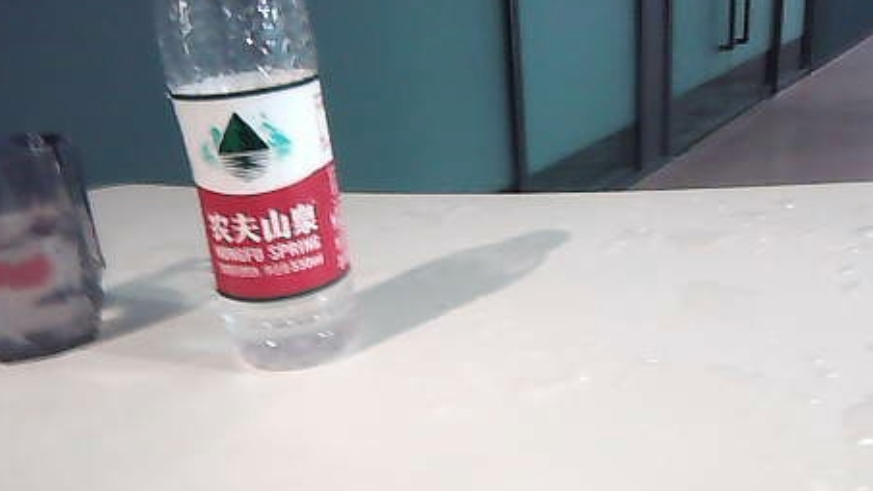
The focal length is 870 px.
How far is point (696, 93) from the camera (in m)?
4.410
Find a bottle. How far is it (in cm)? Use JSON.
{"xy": [238, 52], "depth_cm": 35.9}
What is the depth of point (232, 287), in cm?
40.4
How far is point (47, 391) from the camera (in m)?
0.427
